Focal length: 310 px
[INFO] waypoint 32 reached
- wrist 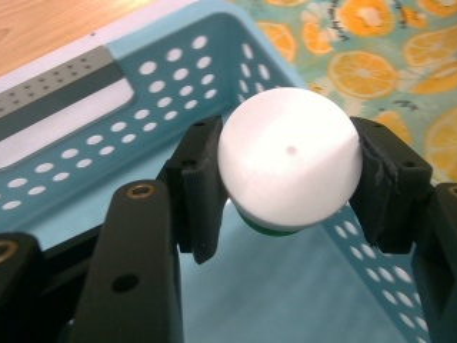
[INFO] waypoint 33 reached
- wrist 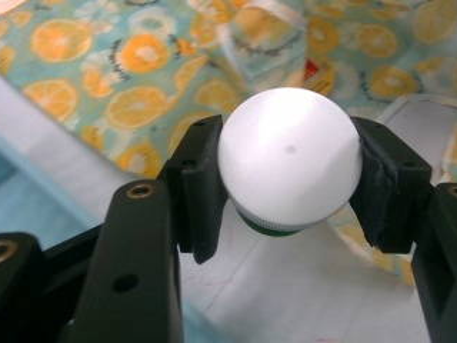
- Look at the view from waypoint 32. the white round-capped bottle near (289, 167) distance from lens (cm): 8.0
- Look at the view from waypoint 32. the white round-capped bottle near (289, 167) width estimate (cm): 4.2
